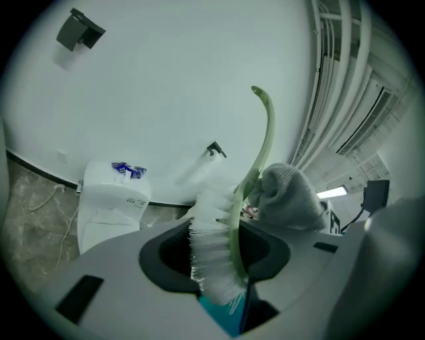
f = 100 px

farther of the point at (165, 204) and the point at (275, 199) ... point at (165, 204)
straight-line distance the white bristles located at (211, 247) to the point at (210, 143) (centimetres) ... 80.8
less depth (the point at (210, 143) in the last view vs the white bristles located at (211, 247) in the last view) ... white bristles located at (211, 247) in the last view
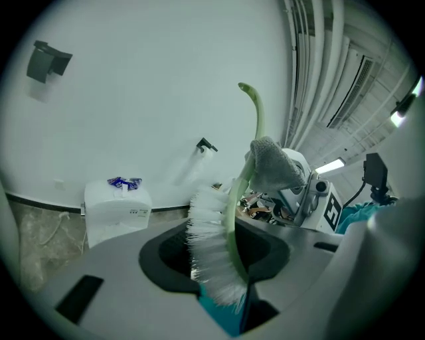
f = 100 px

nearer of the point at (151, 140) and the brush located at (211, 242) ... brush located at (211, 242)
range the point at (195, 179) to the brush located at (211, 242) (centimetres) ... 117.2
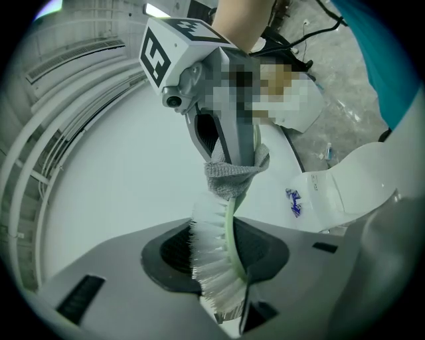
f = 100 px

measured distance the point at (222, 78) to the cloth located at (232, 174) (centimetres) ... 8.6
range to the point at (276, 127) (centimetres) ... 137.1
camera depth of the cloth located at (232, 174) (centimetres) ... 8.5
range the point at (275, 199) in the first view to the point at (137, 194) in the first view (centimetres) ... 60.8
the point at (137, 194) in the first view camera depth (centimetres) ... 46.2
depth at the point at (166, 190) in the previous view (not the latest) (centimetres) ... 102.2
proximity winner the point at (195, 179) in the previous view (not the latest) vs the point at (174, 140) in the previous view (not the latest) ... point at (174, 140) in the previous view (not the latest)
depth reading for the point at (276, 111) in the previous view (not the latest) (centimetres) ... 122.9
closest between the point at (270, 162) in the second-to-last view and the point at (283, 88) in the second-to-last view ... point at (270, 162) in the second-to-last view
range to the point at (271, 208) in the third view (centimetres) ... 66.4
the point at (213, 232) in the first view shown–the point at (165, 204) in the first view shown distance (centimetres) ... 139.6
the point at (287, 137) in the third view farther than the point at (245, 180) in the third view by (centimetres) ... 121.1
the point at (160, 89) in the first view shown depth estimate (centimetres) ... 39.8
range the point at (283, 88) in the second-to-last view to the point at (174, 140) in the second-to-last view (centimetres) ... 149.3
